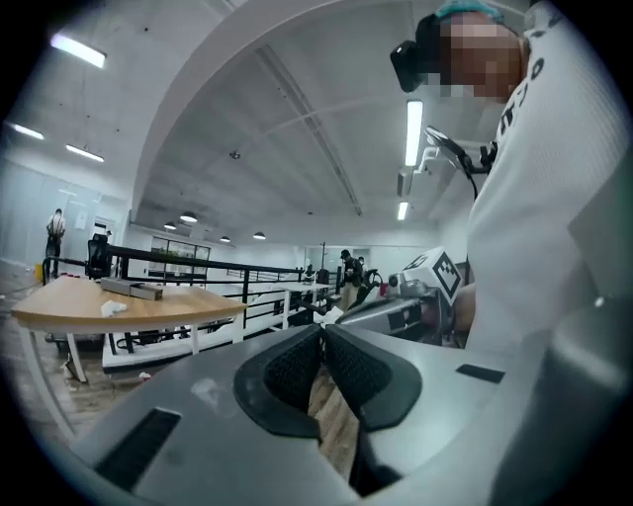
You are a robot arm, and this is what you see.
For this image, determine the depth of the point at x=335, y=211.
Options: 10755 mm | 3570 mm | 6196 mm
6196 mm
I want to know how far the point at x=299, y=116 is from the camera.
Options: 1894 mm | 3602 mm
1894 mm
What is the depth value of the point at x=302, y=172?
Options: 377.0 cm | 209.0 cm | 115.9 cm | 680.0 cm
377.0 cm
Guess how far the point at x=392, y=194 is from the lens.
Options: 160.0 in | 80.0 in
160.0 in
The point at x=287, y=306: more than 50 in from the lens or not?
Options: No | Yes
Yes
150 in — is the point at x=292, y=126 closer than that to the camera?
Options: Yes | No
Yes
